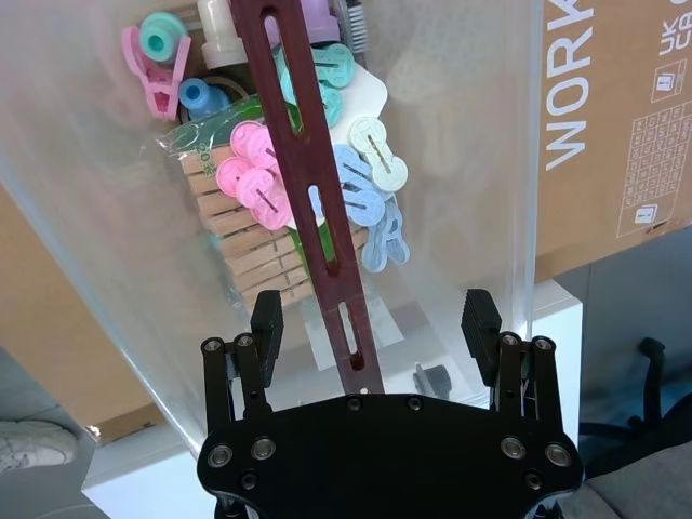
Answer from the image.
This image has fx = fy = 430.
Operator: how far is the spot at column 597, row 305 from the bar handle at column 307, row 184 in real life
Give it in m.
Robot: 1.278 meters
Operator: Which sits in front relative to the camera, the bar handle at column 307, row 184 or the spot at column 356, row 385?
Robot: the bar handle at column 307, row 184
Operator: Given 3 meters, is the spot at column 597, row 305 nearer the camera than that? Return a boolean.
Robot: true
